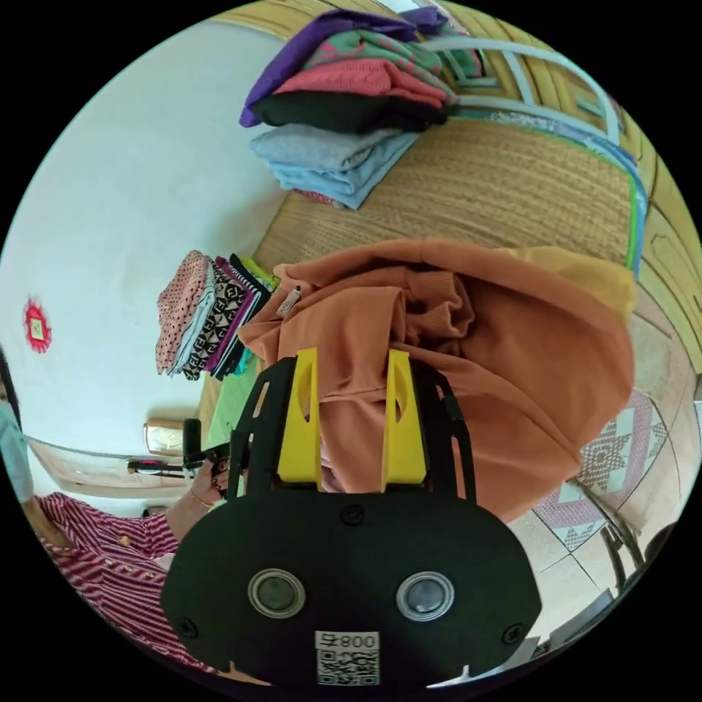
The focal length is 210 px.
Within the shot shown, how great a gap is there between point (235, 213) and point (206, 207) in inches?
4.20

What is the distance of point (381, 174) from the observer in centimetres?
32.8

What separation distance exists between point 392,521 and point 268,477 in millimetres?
41

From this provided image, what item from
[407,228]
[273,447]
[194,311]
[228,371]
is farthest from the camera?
[228,371]

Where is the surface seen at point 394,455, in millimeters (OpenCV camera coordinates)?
(14, 34, 65)

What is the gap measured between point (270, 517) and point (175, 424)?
1403 mm

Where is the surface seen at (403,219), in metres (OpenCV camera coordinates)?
(0.084, -0.234, 0.297)

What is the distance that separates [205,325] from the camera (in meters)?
0.402

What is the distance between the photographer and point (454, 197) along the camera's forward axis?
24.1 centimetres

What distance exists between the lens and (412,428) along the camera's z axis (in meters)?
0.074

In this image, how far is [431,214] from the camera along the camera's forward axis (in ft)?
0.869

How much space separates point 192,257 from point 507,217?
0.763m

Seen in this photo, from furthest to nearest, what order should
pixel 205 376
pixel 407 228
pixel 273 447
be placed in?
pixel 205 376, pixel 407 228, pixel 273 447

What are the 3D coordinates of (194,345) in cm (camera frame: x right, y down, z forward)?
(-37.8, -2.8, 40.5)

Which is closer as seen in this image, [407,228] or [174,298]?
[407,228]

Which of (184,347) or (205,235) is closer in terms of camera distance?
(184,347)

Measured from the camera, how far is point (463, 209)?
0.762ft

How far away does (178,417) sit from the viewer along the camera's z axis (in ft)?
3.058

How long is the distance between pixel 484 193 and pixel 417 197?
0.383 feet

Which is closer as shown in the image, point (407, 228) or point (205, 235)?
point (407, 228)

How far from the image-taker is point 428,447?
67mm

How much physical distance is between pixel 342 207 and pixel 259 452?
49.3 centimetres

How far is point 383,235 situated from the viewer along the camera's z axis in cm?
32.0
